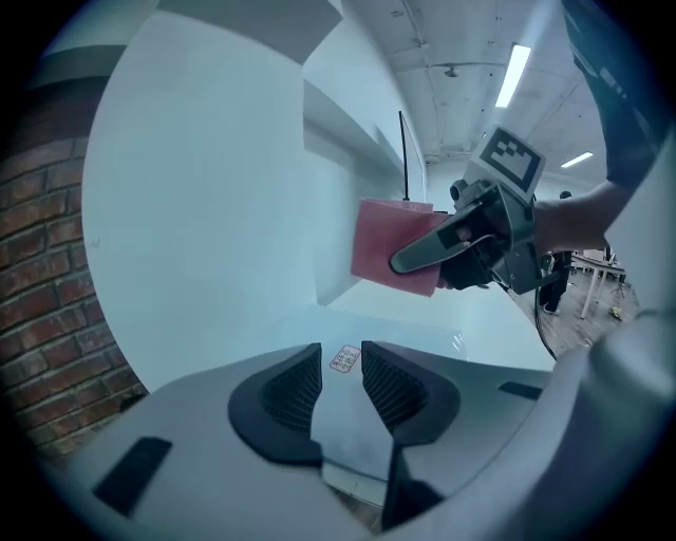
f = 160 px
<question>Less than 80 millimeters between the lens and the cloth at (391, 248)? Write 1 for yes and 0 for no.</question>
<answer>0</answer>
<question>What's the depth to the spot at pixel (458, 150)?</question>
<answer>Depth: 3622 millimeters.</answer>
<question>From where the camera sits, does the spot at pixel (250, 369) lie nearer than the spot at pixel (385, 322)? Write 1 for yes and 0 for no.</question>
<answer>1</answer>
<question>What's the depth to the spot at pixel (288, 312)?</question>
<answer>350 millimeters.</answer>
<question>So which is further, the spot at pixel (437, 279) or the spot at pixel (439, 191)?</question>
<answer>The spot at pixel (439, 191) is deeper.</answer>
